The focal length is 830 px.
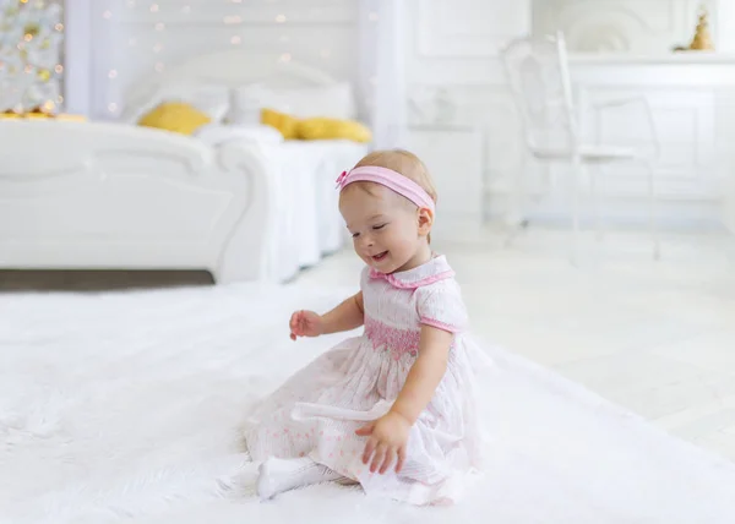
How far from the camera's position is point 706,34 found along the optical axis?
4.79m

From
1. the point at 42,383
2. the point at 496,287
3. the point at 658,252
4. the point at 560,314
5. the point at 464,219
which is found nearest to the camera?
the point at 42,383

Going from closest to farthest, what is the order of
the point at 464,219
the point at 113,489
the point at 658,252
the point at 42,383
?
the point at 113,489, the point at 42,383, the point at 658,252, the point at 464,219

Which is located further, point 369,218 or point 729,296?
point 729,296

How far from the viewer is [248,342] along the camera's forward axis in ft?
6.71

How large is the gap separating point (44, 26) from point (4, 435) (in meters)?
4.09

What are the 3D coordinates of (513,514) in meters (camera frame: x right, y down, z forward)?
(0.19, 0.33, 1.08)

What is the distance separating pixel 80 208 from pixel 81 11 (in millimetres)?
2644

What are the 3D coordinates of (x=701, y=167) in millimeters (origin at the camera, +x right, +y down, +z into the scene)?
(1980, -563, 4945)

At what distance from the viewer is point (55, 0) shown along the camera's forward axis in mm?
5016

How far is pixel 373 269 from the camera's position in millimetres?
1285

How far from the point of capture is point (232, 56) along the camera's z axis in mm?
4969

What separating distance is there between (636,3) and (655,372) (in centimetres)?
403

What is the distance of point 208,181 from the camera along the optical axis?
2.84 meters

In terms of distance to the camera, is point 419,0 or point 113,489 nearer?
point 113,489

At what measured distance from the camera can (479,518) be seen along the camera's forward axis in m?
1.06

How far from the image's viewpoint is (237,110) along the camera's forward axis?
443 centimetres

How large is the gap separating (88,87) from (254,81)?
1.05m

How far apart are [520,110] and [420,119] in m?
0.87

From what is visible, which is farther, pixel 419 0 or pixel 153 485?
pixel 419 0

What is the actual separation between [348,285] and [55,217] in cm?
105

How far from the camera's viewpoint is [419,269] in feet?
4.03

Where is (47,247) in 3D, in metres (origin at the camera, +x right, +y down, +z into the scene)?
(-1.09, -0.05, 2.83)
